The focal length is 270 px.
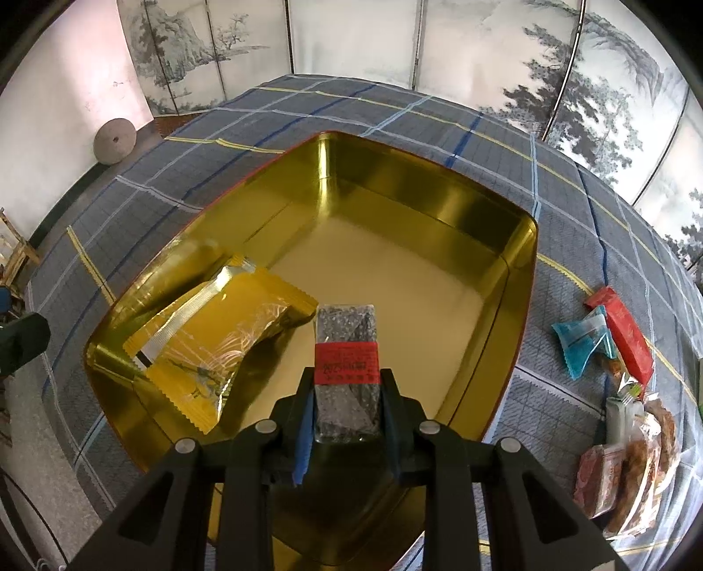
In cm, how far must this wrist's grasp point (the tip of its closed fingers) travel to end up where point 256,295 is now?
6.8

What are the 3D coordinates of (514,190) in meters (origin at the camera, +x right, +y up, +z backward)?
(0.182, 0.123, -0.233)

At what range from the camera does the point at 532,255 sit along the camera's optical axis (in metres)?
0.13

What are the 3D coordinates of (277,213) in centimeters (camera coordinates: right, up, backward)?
(-5.3, 7.0, -19.5)

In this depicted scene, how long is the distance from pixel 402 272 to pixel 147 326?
164 mm

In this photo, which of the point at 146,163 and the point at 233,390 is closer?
the point at 233,390

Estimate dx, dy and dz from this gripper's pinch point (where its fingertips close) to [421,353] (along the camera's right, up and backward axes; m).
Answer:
(0.042, 0.008, -0.021)

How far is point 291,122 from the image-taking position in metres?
0.30

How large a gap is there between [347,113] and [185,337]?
0.35 m

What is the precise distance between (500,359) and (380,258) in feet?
0.34

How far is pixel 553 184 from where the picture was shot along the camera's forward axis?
254 millimetres

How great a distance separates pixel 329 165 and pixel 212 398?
192 mm

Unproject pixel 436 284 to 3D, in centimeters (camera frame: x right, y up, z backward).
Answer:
(5.9, 1.3, -17.2)

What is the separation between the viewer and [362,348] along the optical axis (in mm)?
111

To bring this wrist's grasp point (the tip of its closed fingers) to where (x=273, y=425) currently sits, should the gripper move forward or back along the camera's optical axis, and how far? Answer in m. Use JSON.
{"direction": "back", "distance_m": 0.054}

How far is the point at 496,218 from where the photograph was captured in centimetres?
16.0

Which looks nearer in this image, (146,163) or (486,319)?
(486,319)

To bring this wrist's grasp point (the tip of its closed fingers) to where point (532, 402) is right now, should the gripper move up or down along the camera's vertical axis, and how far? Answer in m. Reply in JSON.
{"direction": "down", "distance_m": 0.025}

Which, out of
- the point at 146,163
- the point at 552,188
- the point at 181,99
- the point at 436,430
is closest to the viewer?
the point at 436,430

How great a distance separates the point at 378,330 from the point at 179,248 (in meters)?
0.13

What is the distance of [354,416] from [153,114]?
2.38 meters

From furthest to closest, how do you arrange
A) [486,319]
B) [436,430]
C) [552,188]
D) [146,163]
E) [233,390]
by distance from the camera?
[146,163] → [552,188] → [486,319] → [233,390] → [436,430]

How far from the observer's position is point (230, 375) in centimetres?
11.8

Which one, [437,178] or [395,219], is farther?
[395,219]

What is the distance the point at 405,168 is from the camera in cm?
17.5

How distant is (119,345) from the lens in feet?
0.38

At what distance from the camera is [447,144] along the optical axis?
0.27m
